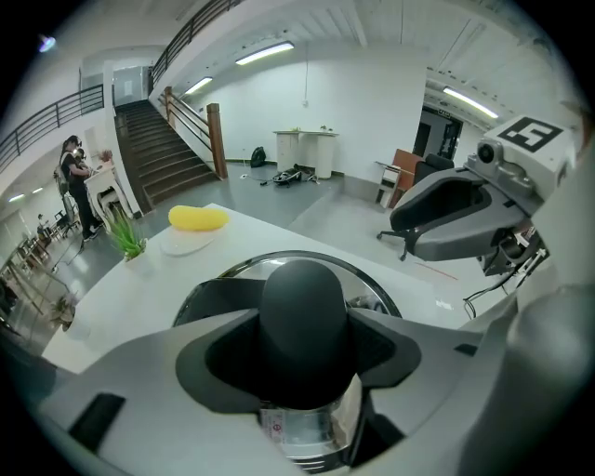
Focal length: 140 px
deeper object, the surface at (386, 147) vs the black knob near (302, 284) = surface at (386, 147)
